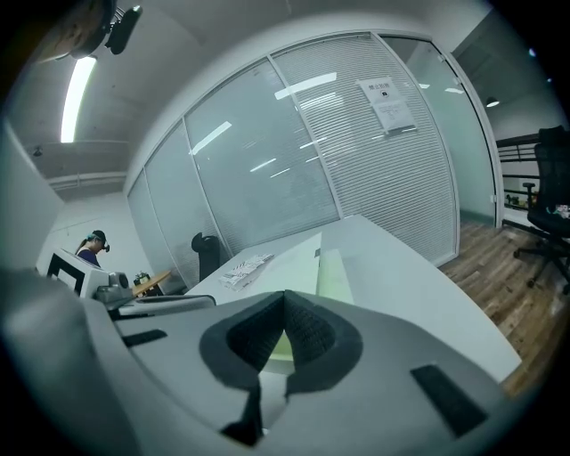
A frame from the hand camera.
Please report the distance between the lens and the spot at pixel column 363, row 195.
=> Around 0.886 m
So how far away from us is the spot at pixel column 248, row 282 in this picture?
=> Around 0.515 m
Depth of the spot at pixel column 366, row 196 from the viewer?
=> Around 0.883 m
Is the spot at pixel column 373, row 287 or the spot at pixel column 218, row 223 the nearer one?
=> The spot at pixel column 373, row 287
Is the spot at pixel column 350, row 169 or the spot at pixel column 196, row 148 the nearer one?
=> The spot at pixel column 350, row 169
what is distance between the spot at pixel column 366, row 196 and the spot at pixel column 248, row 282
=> Around 0.946 m
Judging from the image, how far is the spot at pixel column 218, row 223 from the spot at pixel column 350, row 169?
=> Around 1.236 m
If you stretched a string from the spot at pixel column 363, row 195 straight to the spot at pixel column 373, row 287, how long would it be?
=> Around 0.816 m
